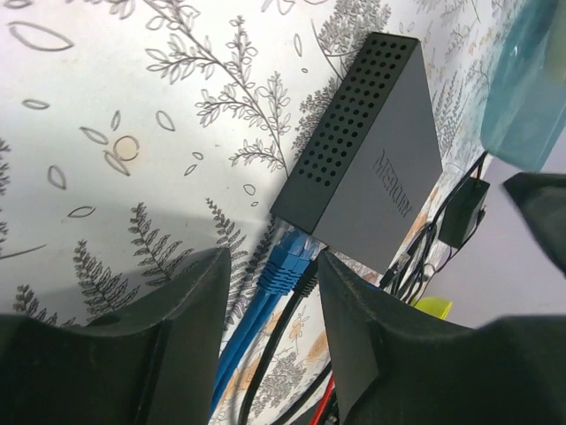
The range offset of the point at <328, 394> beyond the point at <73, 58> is 33 centimetres.
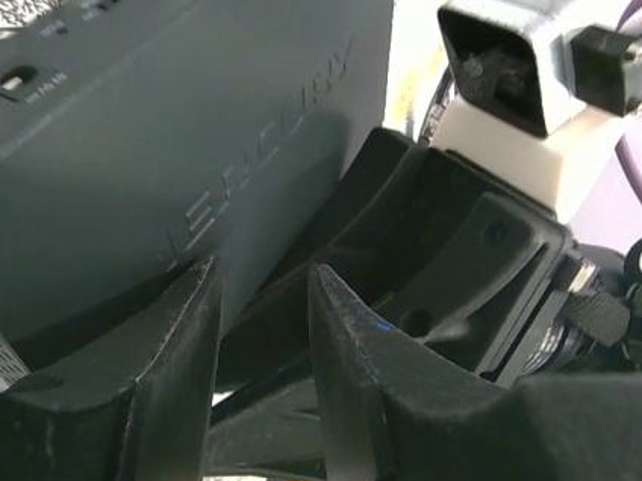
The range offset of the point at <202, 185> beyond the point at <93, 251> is 3 centimetres.
